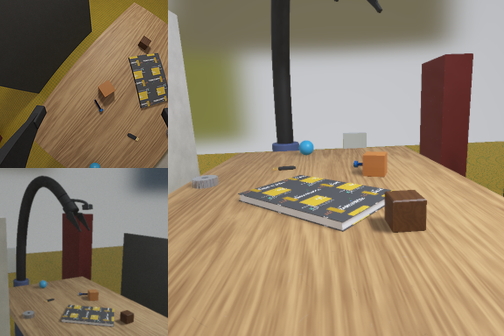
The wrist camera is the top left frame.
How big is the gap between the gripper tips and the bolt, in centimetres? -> 31.8
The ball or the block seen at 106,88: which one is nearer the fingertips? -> block
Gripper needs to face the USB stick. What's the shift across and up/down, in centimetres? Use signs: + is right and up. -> [11.7, -29.7]
